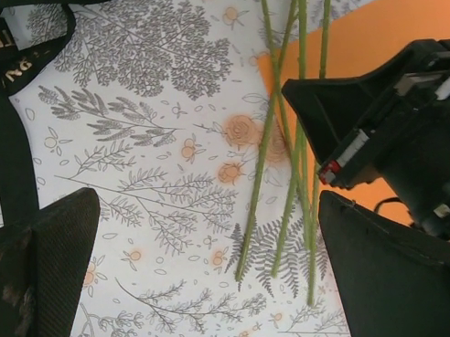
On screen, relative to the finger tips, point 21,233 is lower.
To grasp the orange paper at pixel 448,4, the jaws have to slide right.
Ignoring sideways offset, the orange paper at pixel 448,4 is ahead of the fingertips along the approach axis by 304 mm.
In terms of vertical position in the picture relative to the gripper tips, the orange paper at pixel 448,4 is further up.
